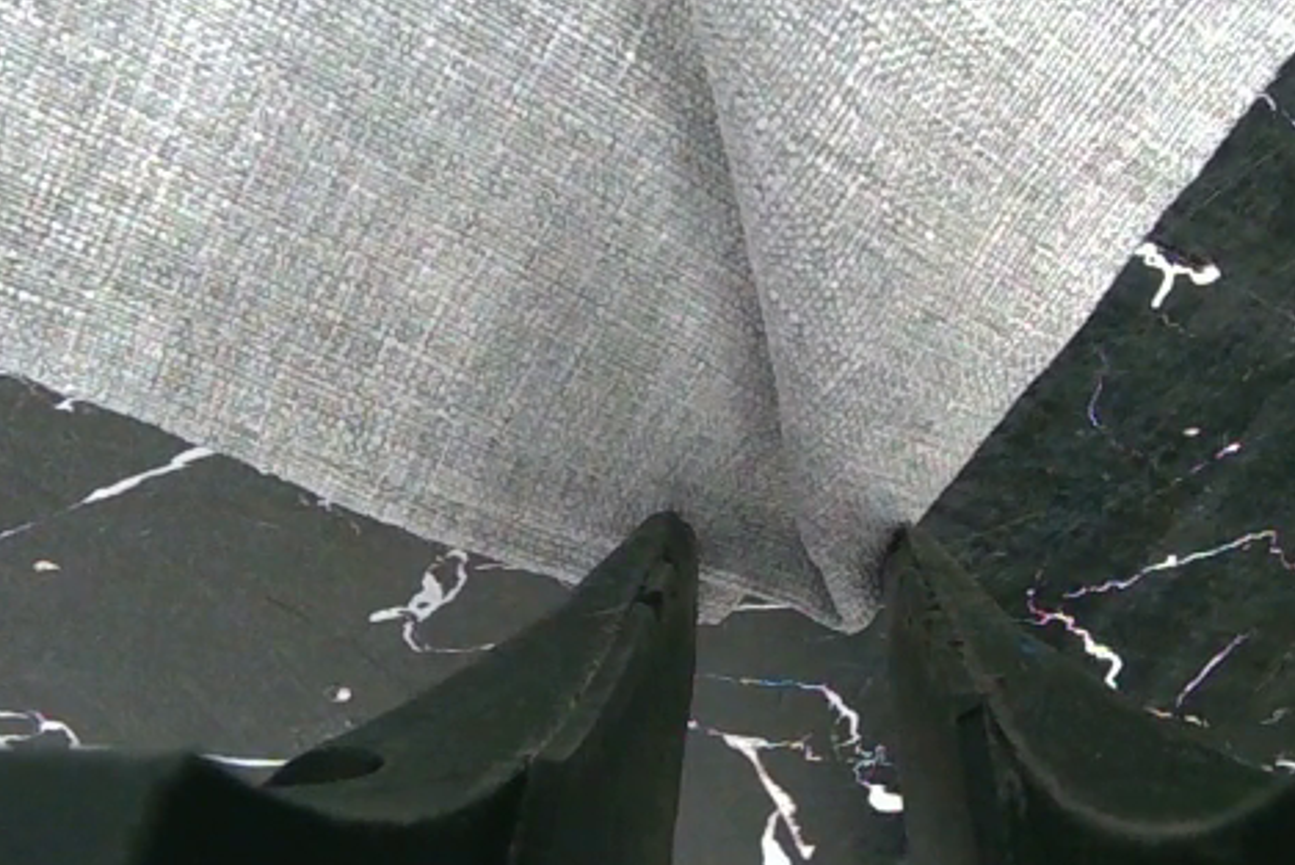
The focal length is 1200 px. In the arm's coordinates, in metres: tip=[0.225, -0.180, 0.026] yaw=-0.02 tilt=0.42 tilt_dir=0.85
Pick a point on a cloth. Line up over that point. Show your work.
Cloth: pixel (528, 111)
Going straight down, the gripper lands at: (772, 511)
Offset right in the picture ≈ -0.024 m
Offset up in the picture ≈ 0.055 m
Picture right, in the arm's axes = (cos(yaw), sin(yaw)) = (cos(-0.02), sin(-0.02)) = (1.000, -0.020)
Picture up, in the arm's axes = (-sin(yaw), cos(yaw)) = (0.020, 1.000)
Move = offset right × picture right + offset up × picture up = -0.024 × (1.000, -0.020) + 0.055 × (0.020, 1.000) = (-0.023, 0.055) m
New position = tip + move = (0.225, -0.180) + (-0.023, 0.055) = (0.202, -0.125) m
Distance to move = √((-0.023)² + 0.055²) = 0.060 m
Already lined up (within 0.02 m)? 0.060 ≥ 0.02, so no
